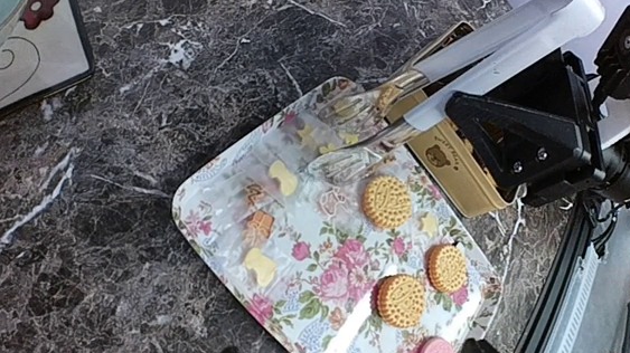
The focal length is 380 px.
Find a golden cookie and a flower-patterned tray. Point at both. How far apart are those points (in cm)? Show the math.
Golden cookie: at (386, 198), depth ≈ 33.9 cm
Flower-patterned tray: at (317, 308), depth ≈ 27.9 cm
Gap in the image plane ≈ 9.9 cm
Depth gap = 33.9 − 27.9 = 6.0 cm
Straight-line distance = √(gap in the image plane² + depth gap²) = √(9.9² + 6.0²) = 11.6 cm
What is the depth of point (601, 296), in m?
0.565
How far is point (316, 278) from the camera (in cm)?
28.8
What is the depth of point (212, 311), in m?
0.240
